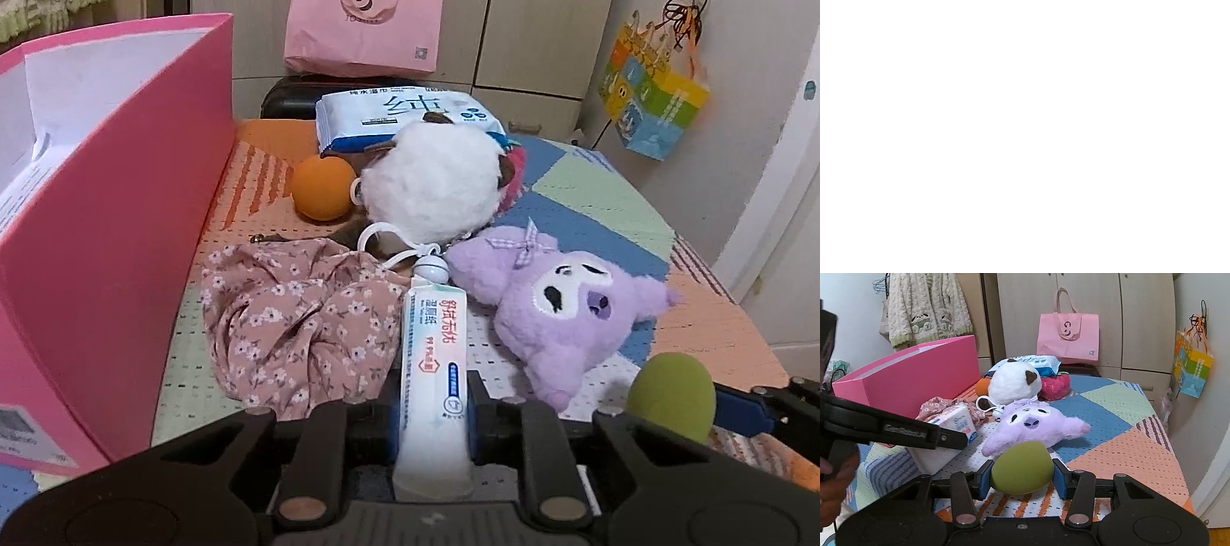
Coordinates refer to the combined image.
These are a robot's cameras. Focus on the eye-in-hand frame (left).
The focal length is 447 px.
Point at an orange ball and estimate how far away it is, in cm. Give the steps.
Location: (324, 189)
Endpoints: (317, 222), (324, 157)
Size in the image = √((324 − 317)² + (222 − 157)²) = 65 px
Physical size ≈ 3.8 cm
Depth = focal length × physical size / size in the image = 447 × 3.8 / 65 = 26.1 cm
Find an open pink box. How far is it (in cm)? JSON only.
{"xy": [104, 243], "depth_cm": 11.7}
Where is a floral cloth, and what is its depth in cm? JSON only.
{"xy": [300, 320], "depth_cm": 15.5}
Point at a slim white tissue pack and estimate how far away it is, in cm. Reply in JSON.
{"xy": [432, 362], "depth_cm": 13.3}
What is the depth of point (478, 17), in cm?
94.8
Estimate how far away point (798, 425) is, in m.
0.126
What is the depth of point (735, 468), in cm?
5.8
